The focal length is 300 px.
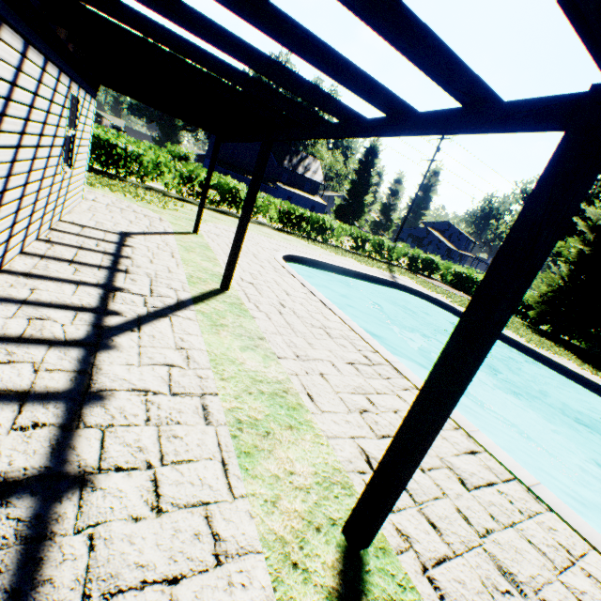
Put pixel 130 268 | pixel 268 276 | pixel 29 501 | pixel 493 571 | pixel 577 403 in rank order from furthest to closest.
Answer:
1. pixel 577 403
2. pixel 268 276
3. pixel 130 268
4. pixel 493 571
5. pixel 29 501

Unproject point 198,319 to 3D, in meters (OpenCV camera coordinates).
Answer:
(-1.54, 0.29, 4.53)

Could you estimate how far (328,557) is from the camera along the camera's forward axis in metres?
2.05

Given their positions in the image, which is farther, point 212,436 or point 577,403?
point 577,403

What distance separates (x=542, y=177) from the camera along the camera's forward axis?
1.49 m

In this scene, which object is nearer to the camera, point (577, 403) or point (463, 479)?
point (463, 479)

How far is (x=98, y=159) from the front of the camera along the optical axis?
14.9 metres

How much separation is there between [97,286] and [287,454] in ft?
11.9

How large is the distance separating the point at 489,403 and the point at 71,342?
568 inches

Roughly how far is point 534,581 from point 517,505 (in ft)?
2.89

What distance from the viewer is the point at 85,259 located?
16.7 ft

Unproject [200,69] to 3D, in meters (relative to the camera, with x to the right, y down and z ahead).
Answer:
(-1.28, -2.95, 3.85)

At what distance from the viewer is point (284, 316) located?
5.85 metres

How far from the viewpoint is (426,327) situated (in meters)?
16.3

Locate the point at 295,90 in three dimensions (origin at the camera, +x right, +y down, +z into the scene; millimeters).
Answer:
(-51, -2063, 2953)

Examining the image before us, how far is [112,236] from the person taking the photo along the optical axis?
6707 mm

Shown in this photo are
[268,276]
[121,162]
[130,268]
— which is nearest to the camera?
[130,268]

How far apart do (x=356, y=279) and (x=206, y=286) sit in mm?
10401

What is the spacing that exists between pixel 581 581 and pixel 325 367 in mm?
3152

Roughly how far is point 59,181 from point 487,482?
845 cm

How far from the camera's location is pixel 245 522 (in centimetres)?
206

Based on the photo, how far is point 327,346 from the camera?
5.25 meters

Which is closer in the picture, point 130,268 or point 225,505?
point 225,505
